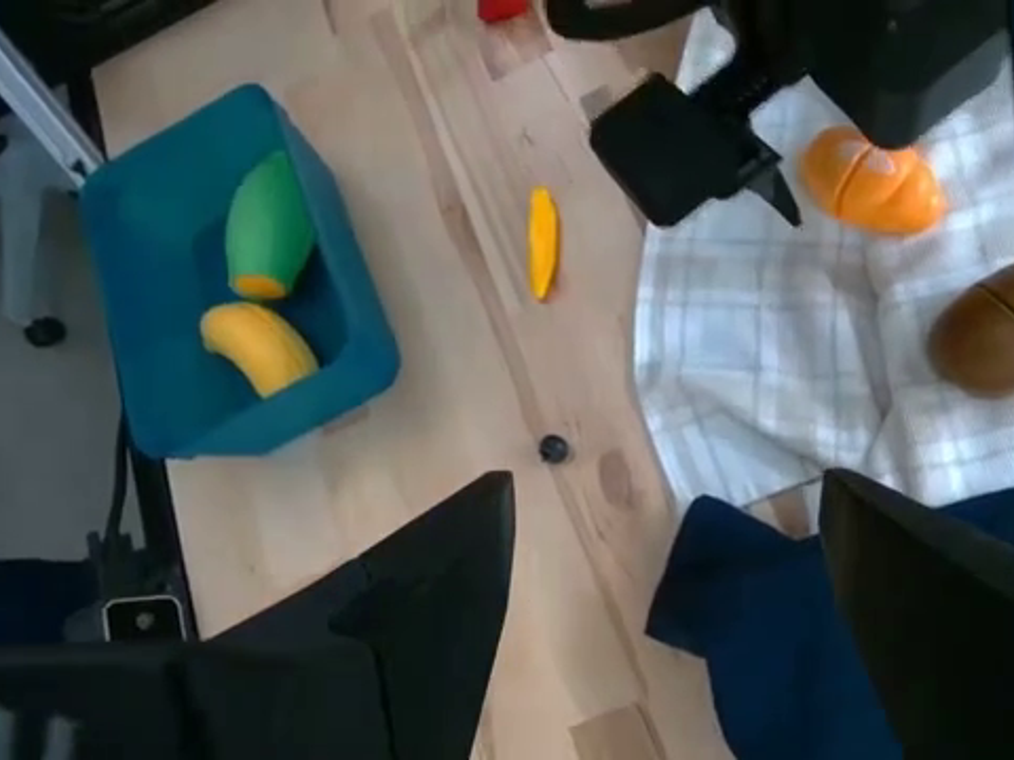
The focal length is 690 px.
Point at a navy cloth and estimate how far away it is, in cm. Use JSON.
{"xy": [740, 611], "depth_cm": 27.9}
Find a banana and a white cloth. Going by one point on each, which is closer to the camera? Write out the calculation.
Banana: pixel (248, 334), depth: about 37.4 cm
White cloth: pixel (789, 387), depth: about 33.5 cm
Depths: 33.5 < 37.4
Closer to the camera: white cloth
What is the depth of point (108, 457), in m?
1.428
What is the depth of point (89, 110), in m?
0.496
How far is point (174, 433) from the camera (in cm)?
35.1
